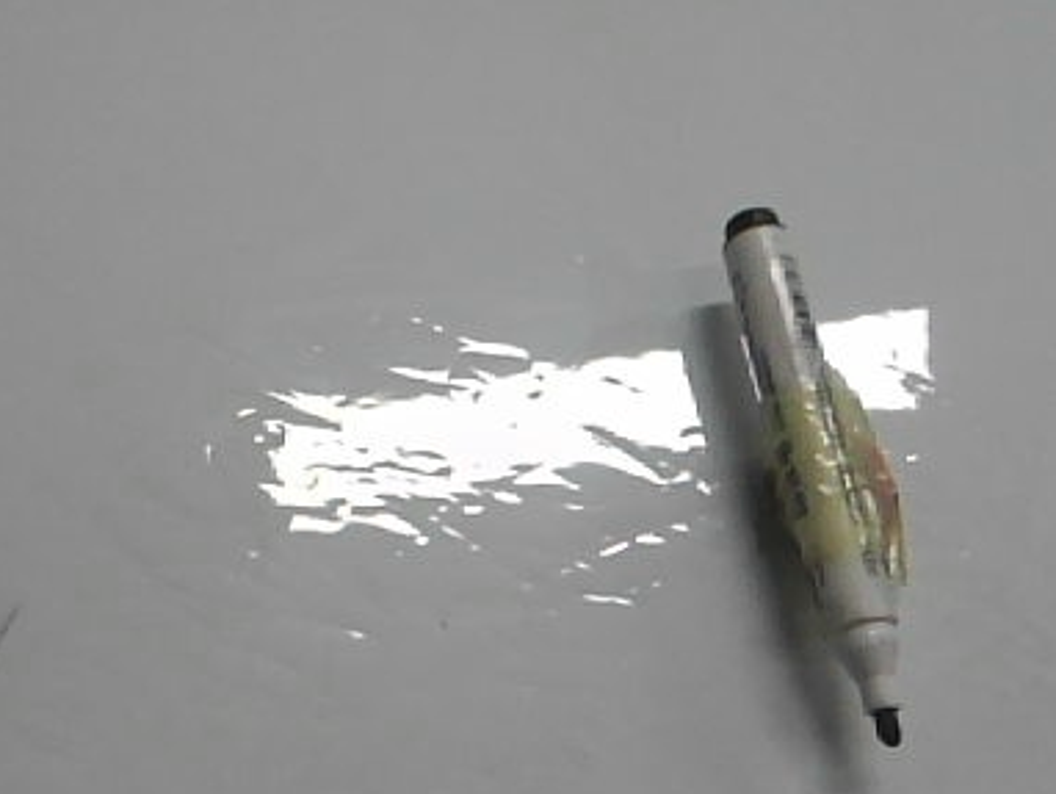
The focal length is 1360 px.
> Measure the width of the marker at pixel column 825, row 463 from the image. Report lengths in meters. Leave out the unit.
0.025
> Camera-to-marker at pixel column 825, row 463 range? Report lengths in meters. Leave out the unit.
0.291
